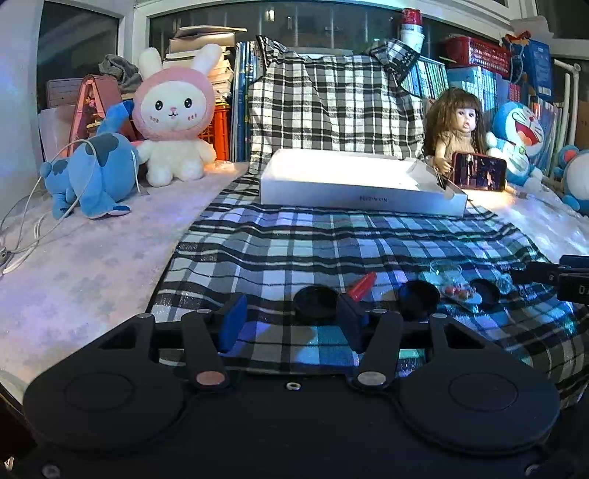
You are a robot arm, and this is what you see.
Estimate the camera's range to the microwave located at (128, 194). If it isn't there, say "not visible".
not visible

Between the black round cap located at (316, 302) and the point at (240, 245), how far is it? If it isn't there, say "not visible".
about 0.11 metres

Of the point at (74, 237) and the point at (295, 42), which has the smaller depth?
the point at (74, 237)

